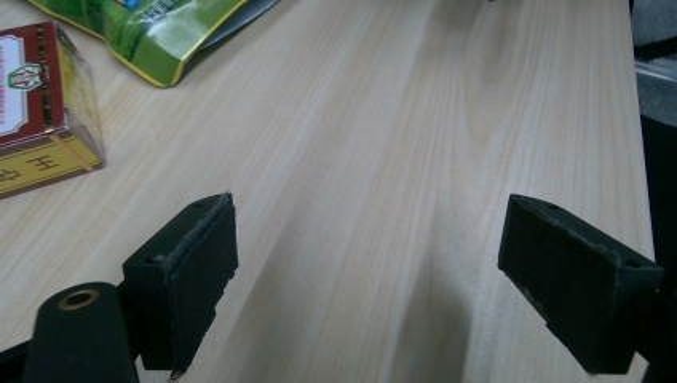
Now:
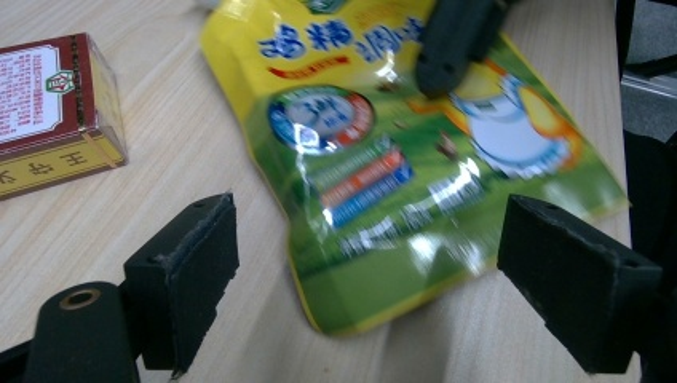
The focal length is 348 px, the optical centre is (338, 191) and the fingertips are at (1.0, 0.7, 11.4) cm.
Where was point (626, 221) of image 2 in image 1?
[646, 218]
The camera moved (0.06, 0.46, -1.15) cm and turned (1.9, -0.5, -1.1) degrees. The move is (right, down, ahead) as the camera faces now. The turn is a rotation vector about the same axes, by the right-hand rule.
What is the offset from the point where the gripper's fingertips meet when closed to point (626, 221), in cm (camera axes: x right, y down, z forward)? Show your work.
In image 1: (646, 218)
Lens distortion: small
Corrected for the turn = (646, 218) rotated by (-1.9, 0.5, 1.1) degrees = (652, 236)
Shift in x = 652 - 626 = 26 px
Pixels from centre = 652 - 338 = 314 px
Depth = (focal length × move right - pixels from centre × move ahead) / shift = (348 × 0.06 - 314 × (-1.15)) / 26 = (20.88 - (-361.1)) / 26 = 381.98 / 26 = 14.7 cm
Right of the camera ≈ 12.3 cm
Down from the camera ≈ 1.2 cm
Offset = (right, down, depth) - fingertips = (12.3, 1.2, 14.7) - (1.0, 0.7, 11.4) = (11.3, 0.5, 3.3) cm
Would closing now pinch that exact spot? no
